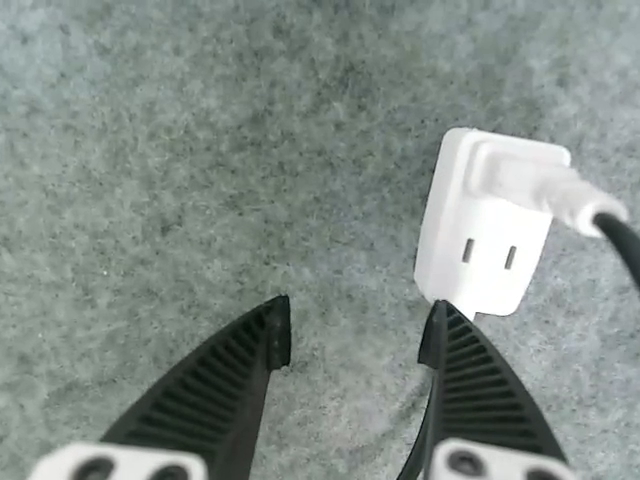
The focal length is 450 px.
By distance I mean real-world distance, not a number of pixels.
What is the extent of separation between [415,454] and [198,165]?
121 millimetres

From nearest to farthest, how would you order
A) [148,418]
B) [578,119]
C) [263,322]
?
1. [148,418]
2. [263,322]
3. [578,119]

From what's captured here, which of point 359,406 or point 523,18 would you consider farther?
point 359,406

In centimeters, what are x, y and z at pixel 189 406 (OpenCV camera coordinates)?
(-2.7, 3.2, 8.7)

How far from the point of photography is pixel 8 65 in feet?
0.426

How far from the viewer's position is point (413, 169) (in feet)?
0.457

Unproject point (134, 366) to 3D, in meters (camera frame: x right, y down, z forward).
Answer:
(-0.065, 0.042, 0.152)

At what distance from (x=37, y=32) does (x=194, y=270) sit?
81mm

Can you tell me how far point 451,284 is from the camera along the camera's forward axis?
0.128 meters

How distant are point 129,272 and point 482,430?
0.371 feet

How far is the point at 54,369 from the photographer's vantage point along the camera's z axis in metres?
0.151

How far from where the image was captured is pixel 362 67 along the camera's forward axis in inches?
5.21

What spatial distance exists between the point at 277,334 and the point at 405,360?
0.058 m

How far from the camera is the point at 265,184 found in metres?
0.139

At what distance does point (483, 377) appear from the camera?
9.6cm

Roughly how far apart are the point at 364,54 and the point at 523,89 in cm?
4.9

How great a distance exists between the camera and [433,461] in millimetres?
74

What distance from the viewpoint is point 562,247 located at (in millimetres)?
146

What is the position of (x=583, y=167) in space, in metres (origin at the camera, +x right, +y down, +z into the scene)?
(0.079, -0.023, 0.140)

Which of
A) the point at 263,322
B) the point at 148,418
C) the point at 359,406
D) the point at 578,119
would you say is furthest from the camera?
the point at 359,406

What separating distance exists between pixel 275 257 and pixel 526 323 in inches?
3.40

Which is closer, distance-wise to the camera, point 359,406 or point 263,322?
point 263,322
